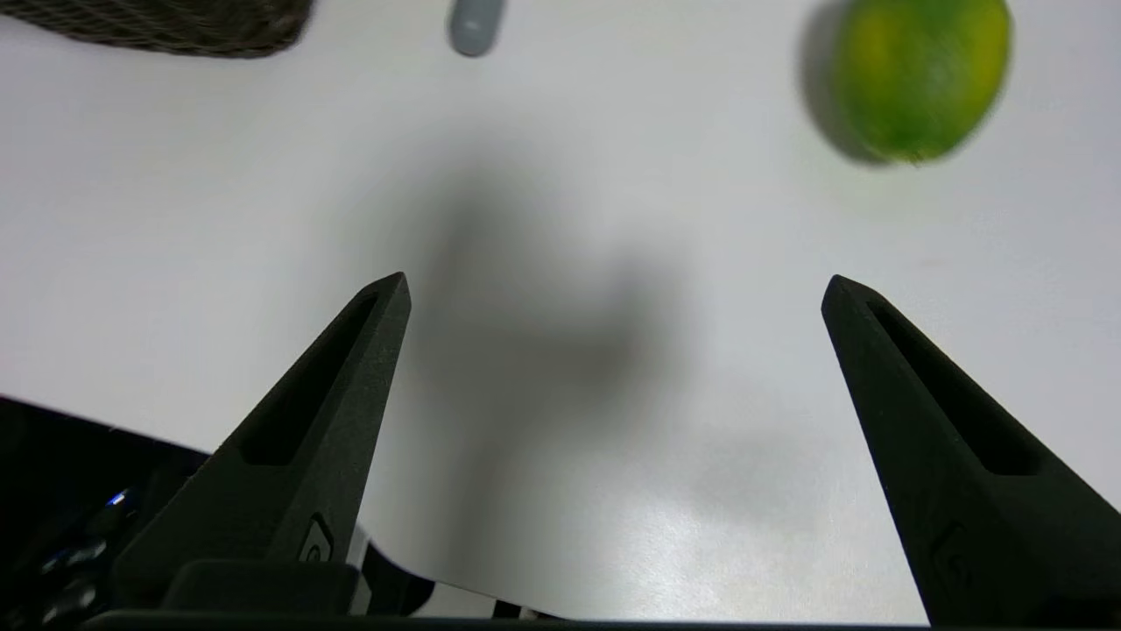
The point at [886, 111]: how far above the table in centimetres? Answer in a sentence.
Measured up from the table, the point at [886, 111] is at 4.4 centimeters.
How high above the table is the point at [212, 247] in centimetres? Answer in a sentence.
The point at [212, 247] is 0.0 centimeters above the table.
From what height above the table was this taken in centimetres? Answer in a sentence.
The lens's height over the table is 25.7 centimeters.
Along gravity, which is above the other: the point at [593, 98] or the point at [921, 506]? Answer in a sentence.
The one that's higher is the point at [921, 506].
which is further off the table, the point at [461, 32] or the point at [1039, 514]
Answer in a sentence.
Of the point at [461, 32] and the point at [1039, 514], the point at [1039, 514] is higher.
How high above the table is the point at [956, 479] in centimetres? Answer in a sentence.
Measured up from the table, the point at [956, 479] is at 17.3 centimeters.
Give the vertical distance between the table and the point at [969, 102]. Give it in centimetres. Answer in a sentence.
The point at [969, 102] is 5.5 centimeters above the table.
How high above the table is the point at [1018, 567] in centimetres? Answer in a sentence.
Relative to the table, the height of the point at [1018, 567] is 18.3 centimeters.
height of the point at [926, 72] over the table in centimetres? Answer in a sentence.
Relative to the table, the height of the point at [926, 72] is 5.9 centimeters.
